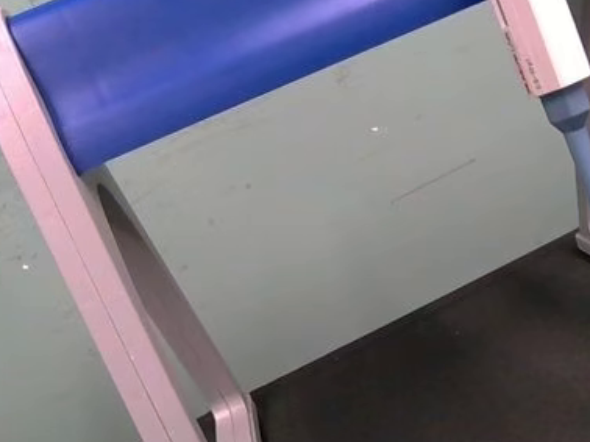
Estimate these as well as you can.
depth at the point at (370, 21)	10.6 inches.
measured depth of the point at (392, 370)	15.1 inches.
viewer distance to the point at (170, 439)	10.4 inches.
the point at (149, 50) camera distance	10.6 inches.
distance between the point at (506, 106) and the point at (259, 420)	18.8 inches.
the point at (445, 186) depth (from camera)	28.0 inches.
